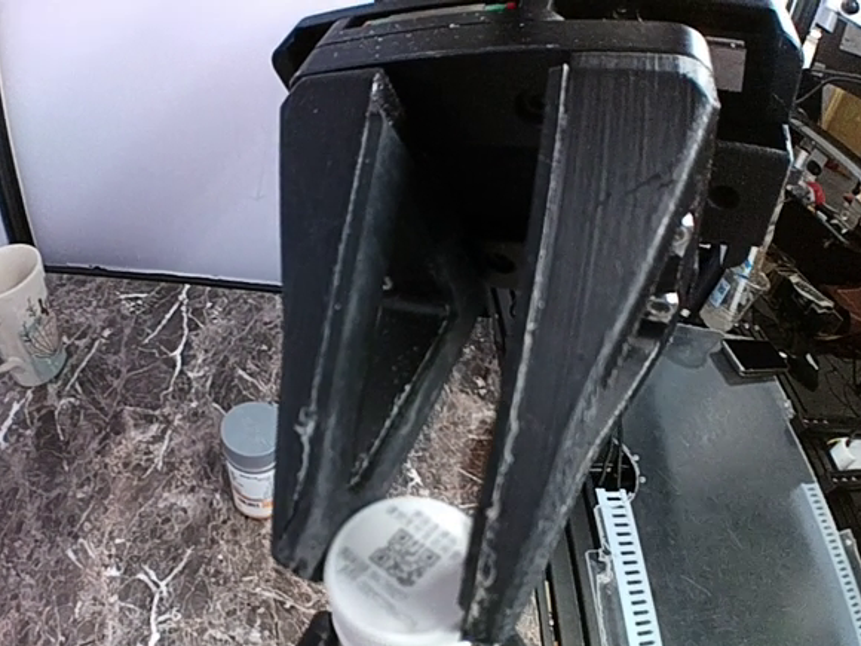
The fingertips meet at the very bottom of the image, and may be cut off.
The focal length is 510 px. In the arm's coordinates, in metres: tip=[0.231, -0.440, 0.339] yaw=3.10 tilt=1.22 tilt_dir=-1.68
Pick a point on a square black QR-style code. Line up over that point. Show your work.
Square black QR-style code: at (404, 557)
Spot straight below the gripper: (409, 629)
Error right in the image ≈ -0.006 m
Error up in the image ≈ 0.003 m
Image right, in the arm's axes = (cos(yaw), sin(yaw)) = (cos(3.10), sin(3.10)) = (-0.999, 0.042)
Image up, in the arm's axes = (-sin(yaw), cos(yaw)) = (-0.042, -0.999)
Move = error right × image right + error up × image up = -0.006 × (-0.999, 0.042) + 0.003 × (-0.042, -0.999) = (0.006, -0.003) m
Target = tip + move = (0.231, -0.440) + (0.006, -0.003) = (0.237, -0.443) m
Length of the move = √(0.006² + (-0.003)²) = 0.007 m
Lined up before the move (within 0.02 m)? 0.007 < 0.02, so yes
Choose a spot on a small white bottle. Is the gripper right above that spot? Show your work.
Small white bottle: at (250, 426)
Spot straight below the gripper: (409, 629)
Error right in the image ≈ -0.082 m
Error up in the image ≈ 0.204 m
Image right, in the arm's axes = (cos(yaw), sin(yaw)) = (cos(3.10), sin(3.10)) = (-0.999, 0.042)
Image up, in the arm's axes = (-sin(yaw), cos(yaw)) = (-0.042, -0.999)
Move = error right × image right + error up × image up = -0.082 × (-0.999, 0.042) + 0.204 × (-0.042, -0.999) = (0.073, -0.207) m
Target = tip + move = (0.231, -0.440) + (0.073, -0.207) = (0.304, -0.647) m
Length of the move = √(0.073² + (-0.207)²) = 0.219 m
Lined up (within 0.02 m)? 0.219 ≥ 0.02, so no
